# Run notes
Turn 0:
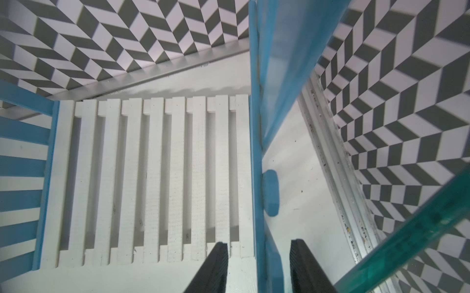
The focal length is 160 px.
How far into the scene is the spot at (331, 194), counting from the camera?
25.9 cm.
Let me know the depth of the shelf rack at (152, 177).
23.6 cm.
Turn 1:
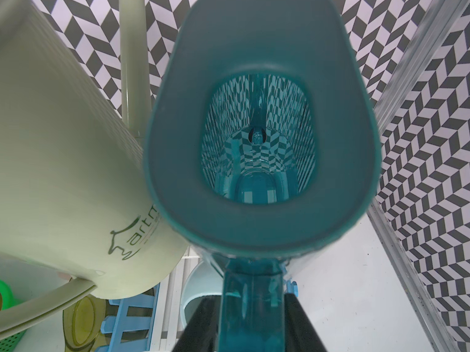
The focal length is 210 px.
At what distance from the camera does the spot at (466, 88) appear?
34.6 cm.
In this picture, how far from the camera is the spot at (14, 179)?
7.5 cm.
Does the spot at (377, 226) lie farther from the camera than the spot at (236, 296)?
Yep.
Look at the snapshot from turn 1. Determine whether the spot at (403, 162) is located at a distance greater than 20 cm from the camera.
Yep.
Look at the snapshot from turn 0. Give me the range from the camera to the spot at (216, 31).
25.6 cm.
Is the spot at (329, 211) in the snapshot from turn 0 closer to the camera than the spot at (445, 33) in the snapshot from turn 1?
Yep.
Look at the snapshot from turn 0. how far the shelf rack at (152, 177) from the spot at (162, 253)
9.8 cm.
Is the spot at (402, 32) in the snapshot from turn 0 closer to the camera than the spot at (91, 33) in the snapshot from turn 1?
Yep.
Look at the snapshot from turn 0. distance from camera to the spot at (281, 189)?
25.4 cm.
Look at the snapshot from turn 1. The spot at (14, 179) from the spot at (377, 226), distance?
65.5 cm.
